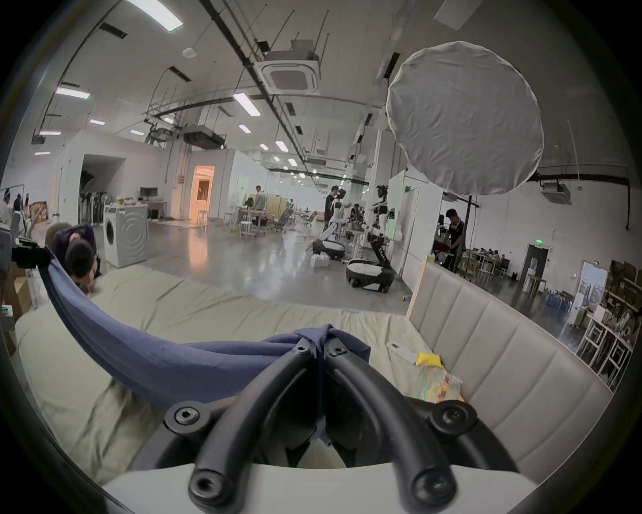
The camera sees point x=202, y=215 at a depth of 594.2 cm.
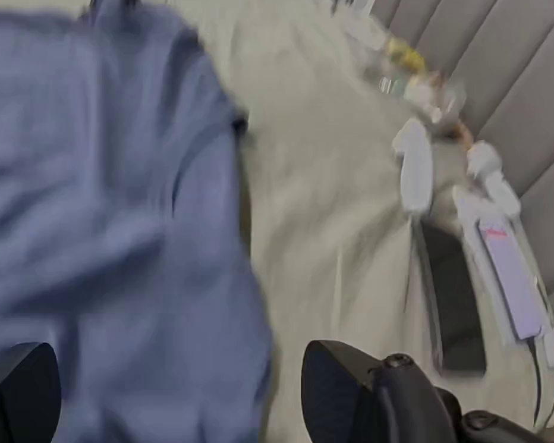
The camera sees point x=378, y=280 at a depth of 28.7 cm.
